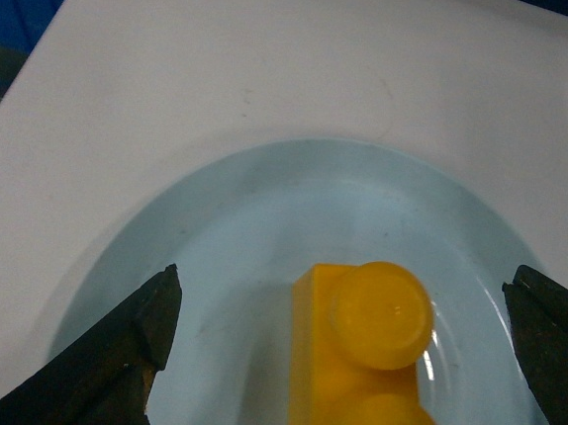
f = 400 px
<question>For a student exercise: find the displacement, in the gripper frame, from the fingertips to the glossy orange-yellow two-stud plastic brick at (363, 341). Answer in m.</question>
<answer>Right 0.004 metres / down 0.007 metres / back 0.011 metres</answer>
